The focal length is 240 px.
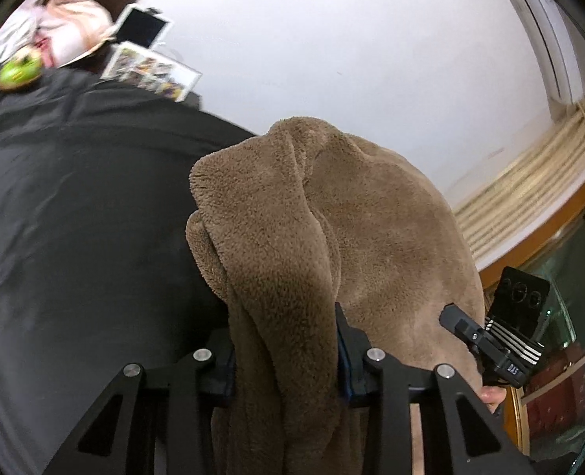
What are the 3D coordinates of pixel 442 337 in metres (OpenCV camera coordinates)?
(0.113, 0.073, 0.145)

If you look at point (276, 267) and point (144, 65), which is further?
point (144, 65)

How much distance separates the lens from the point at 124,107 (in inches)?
8.64

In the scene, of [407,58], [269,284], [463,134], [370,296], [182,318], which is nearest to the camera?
[269,284]

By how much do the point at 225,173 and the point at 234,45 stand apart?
3.020 ft

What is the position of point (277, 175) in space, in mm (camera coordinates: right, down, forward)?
(-7, -28, 106)

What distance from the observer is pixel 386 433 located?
42 millimetres

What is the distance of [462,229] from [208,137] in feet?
4.525

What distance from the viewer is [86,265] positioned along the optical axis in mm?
122

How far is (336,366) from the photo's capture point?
79 mm

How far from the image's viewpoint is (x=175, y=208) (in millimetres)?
208

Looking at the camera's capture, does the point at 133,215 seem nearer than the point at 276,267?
No

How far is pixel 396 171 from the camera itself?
0.181 m

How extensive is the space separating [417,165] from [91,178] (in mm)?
1290

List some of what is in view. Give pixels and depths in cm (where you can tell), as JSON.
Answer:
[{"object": "green toy", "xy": [17, 71]}, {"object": "thick brown fleece garment", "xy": [371, 234], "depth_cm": 15.8}, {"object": "tablet", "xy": [141, 26]}, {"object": "black sheet", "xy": [76, 234]}]

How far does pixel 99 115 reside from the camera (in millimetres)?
185

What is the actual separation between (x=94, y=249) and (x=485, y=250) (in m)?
1.516

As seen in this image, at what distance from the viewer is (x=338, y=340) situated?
0.088 m
